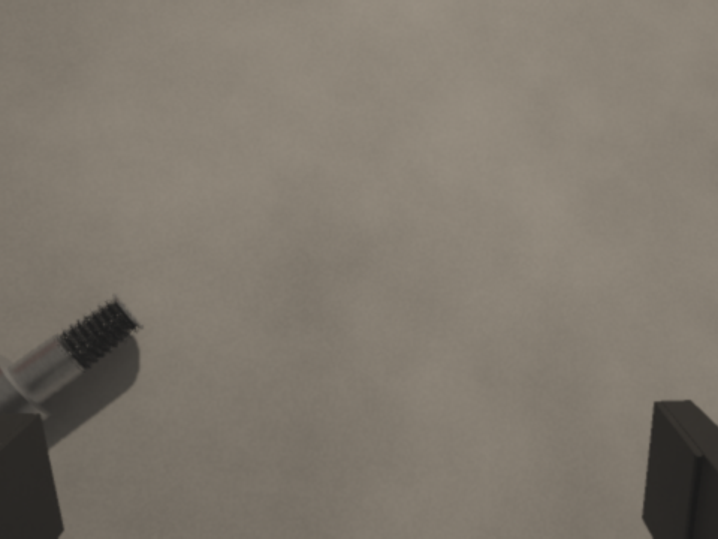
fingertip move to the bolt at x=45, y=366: left by 2.4 inches, up by 0.3 inches and forward by 0.9 inches
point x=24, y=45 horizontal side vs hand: left
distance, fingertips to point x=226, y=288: 2.3 inches
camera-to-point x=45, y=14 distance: 6.2 inches
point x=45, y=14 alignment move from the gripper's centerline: left by 3.1 inches and up by 3.0 inches
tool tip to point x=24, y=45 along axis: 2.9 inches
